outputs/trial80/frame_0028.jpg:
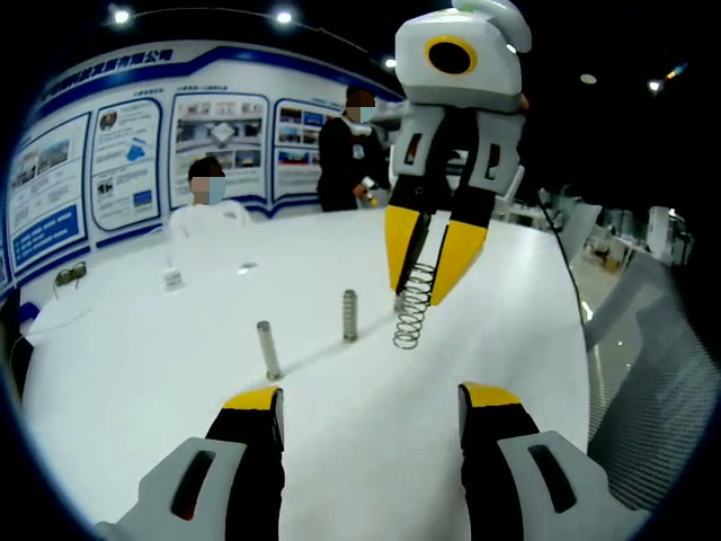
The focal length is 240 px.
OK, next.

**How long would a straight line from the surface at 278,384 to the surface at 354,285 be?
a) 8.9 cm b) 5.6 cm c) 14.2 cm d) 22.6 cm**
d

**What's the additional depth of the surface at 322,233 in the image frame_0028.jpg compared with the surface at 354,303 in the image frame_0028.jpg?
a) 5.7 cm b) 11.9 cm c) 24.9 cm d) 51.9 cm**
d

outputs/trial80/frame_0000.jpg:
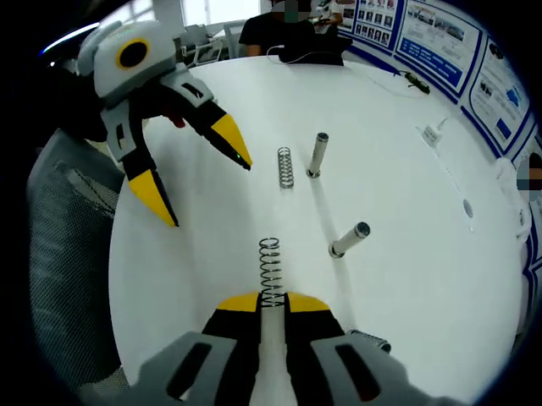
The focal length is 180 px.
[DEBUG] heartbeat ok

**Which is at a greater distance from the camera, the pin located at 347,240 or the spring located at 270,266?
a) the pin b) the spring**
b

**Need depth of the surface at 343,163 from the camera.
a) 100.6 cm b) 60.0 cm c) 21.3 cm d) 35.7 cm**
c

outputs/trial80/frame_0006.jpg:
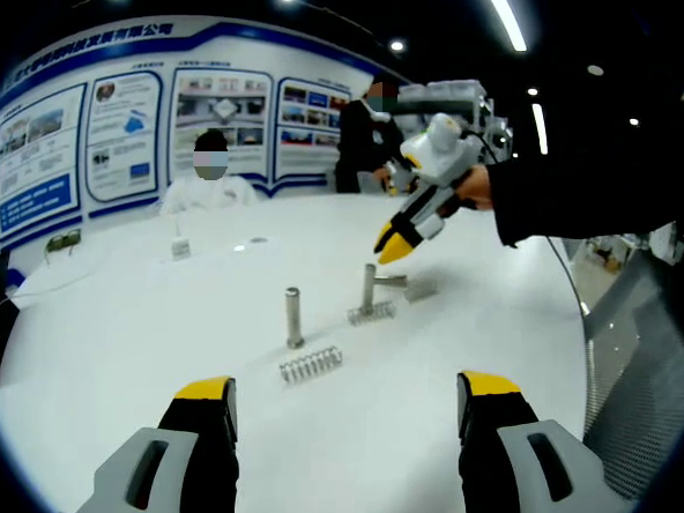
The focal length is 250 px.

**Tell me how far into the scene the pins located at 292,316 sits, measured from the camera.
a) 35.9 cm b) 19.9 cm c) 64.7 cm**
b

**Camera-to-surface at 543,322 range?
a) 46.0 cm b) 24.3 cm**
b

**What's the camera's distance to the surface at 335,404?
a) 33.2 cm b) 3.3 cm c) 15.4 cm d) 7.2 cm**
c

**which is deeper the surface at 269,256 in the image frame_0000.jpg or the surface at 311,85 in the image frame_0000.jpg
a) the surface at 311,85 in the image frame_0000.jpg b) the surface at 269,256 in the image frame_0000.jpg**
a

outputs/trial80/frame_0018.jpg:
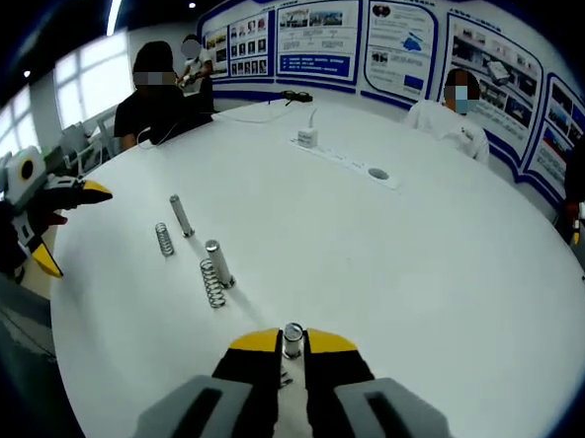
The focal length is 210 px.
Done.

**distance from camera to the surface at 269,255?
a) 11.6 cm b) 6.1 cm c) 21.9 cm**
c

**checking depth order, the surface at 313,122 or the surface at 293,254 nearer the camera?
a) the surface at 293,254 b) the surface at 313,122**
a

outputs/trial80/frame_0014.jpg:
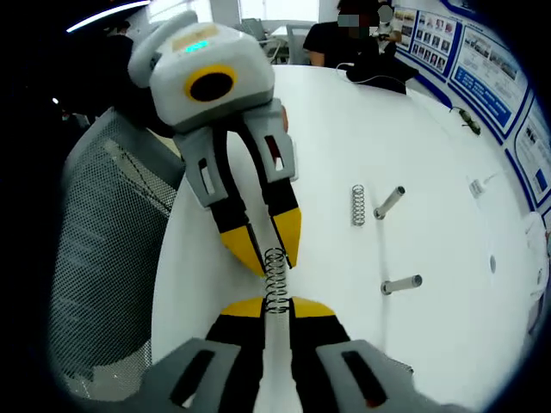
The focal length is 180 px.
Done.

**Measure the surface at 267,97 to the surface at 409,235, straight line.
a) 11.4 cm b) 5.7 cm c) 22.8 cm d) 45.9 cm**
c

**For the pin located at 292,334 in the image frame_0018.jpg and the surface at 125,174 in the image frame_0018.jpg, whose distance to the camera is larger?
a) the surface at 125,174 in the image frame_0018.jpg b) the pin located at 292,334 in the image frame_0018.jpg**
a

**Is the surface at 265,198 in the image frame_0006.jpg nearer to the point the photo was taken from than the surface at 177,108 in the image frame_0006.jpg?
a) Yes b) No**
b

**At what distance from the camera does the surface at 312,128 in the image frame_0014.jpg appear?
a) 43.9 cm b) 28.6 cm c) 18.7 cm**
b

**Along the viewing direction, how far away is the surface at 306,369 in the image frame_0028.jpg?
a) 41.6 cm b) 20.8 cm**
b

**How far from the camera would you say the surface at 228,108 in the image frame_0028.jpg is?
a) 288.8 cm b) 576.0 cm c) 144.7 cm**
c

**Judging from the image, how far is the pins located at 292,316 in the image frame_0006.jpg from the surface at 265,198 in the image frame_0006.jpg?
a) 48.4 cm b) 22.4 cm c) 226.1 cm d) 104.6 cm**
c

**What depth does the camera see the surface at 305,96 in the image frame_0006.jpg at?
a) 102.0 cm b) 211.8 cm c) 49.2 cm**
b

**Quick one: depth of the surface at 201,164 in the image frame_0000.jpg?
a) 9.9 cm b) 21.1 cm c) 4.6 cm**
b

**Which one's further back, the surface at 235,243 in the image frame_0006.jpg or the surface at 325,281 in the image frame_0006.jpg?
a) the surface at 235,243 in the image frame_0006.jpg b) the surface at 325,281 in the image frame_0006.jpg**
a

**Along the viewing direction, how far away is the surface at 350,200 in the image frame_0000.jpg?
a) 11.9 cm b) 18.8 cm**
b

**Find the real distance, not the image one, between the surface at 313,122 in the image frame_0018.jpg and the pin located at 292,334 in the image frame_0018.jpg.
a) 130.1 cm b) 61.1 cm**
b

